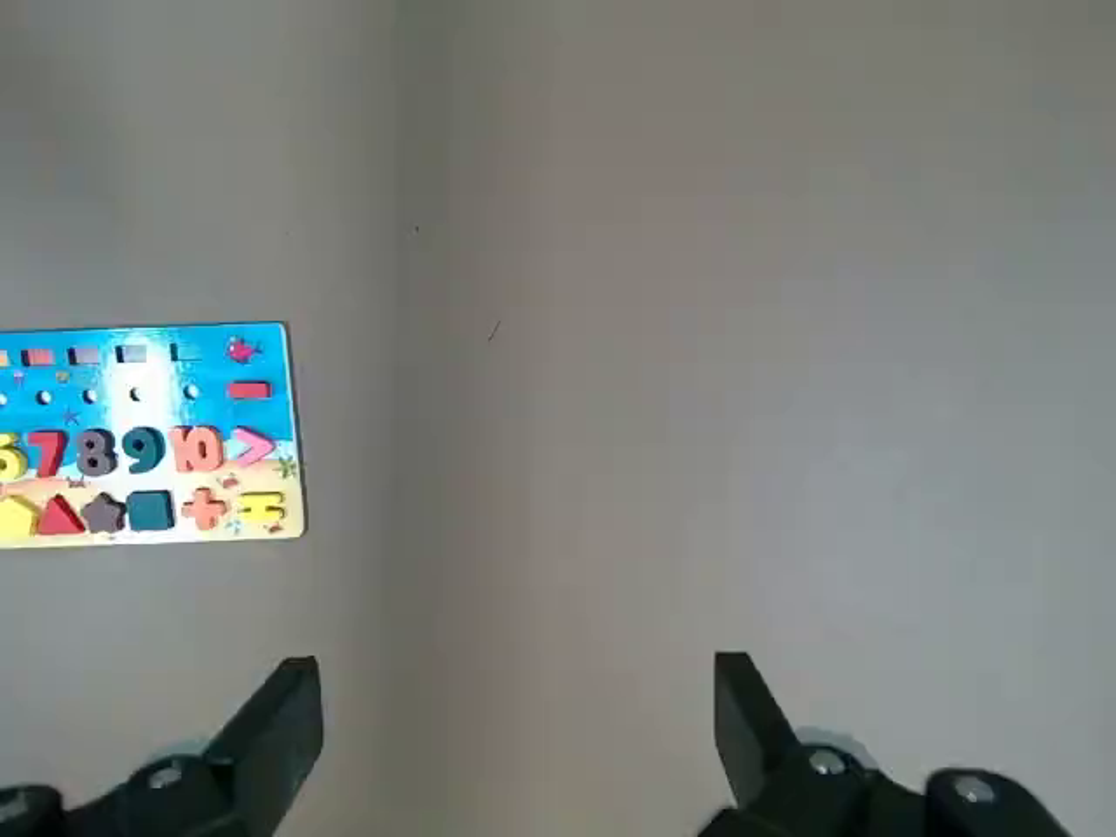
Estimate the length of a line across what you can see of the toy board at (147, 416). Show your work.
Real size ≈ 17.9 cm
Edges: (144, 328), (153, 543)
Size in pixels = √((153 − 144)² + (543 − 328)²) = 215 px
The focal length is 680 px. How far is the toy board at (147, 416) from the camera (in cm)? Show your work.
Depth = focal length × real size ÷ size in pixels = 680 × 17.9 ÷ 215 = 56.6 cm
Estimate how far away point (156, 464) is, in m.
0.55
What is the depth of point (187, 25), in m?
0.51
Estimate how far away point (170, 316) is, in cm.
54.1
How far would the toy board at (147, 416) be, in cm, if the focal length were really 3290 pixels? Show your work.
Depth = focal length × real size ÷ size in pixels = 3290 × 17.9 ÷ 215 = 273.9 cm
